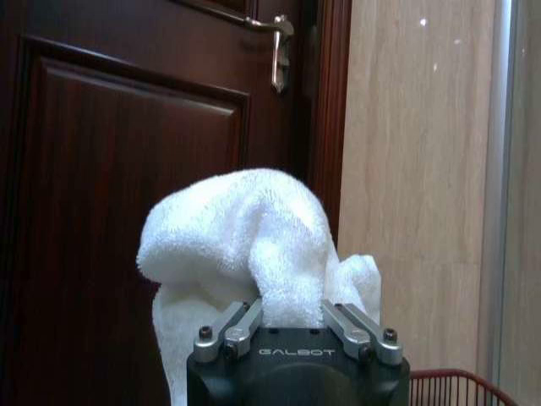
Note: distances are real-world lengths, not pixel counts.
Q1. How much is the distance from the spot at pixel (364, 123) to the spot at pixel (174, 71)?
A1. Approximately 44.2 cm.

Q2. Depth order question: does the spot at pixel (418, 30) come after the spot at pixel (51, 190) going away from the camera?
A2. Yes.

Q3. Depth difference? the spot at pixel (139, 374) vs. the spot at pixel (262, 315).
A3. Approximately 42.5 cm.

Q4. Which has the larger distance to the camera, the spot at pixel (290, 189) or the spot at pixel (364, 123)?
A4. The spot at pixel (364, 123).

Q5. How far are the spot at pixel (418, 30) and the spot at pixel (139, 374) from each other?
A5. Approximately 90.6 cm.

